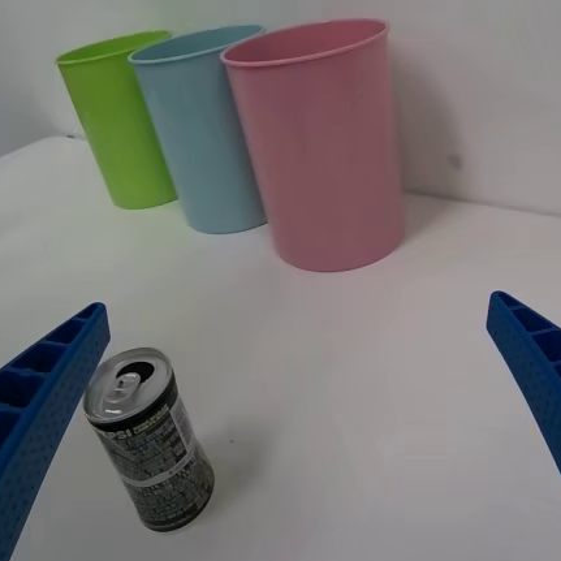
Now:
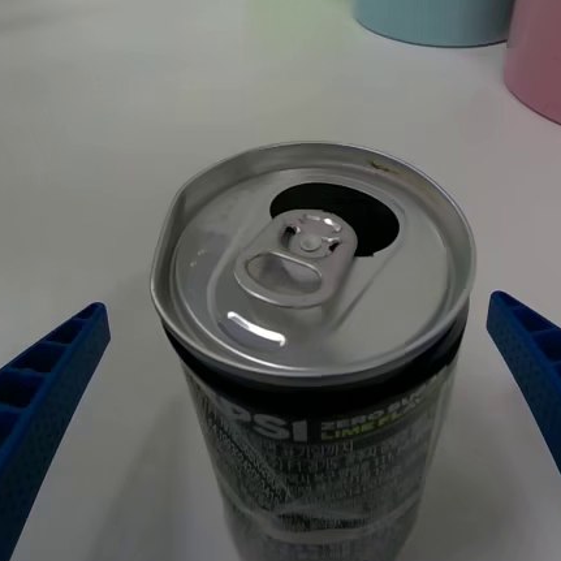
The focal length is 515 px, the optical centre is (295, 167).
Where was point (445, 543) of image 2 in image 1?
[227, 489]
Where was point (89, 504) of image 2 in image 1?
[73, 536]
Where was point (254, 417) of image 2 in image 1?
[116, 434]
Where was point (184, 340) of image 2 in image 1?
[91, 419]
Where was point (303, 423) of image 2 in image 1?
[128, 430]
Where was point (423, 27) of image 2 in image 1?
[224, 223]
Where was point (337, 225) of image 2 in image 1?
[132, 375]
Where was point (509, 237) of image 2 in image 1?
[266, 345]
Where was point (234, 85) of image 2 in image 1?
[112, 296]
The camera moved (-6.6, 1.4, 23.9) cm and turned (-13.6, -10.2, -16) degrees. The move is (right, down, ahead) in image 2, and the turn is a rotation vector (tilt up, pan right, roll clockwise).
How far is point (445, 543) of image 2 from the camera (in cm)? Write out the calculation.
Match in image 1: (227, 489)
Lens distortion: too large to triangulate
Depth by eye ≈ 13.4 cm
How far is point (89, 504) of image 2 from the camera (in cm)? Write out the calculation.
Match in image 1: (73, 536)
Lens distortion: too large to triangulate
Depth by eye ≈ 14.4 cm
